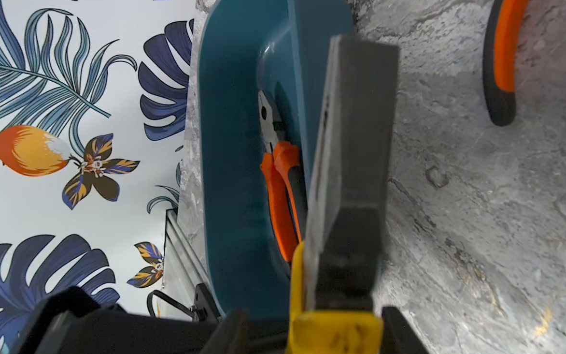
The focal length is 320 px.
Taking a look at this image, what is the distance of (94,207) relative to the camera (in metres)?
0.60

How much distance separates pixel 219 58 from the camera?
0.33m

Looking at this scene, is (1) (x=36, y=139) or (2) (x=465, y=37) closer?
(2) (x=465, y=37)

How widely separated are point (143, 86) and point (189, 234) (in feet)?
0.81

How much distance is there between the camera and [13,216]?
0.55 m

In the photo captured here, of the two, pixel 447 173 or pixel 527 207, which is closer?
pixel 527 207

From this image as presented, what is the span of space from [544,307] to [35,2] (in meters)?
0.63

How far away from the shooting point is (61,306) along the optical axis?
0.411 feet

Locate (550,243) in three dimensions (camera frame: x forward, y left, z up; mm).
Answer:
(133, -117, -27)

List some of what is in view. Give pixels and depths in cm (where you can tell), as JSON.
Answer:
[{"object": "held yellow pliers", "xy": [355, 158]}, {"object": "orange pliers", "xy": [276, 188], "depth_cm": 30.1}]

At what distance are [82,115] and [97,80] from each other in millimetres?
58

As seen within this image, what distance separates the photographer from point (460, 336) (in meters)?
0.17

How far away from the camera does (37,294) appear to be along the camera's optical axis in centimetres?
60.2

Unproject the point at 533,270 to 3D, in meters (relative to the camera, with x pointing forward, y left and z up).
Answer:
(0.140, -0.114, -0.039)

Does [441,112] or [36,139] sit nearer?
[441,112]

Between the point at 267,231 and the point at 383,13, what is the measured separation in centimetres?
21.8

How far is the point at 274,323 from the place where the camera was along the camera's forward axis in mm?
124

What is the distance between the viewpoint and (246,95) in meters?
0.34
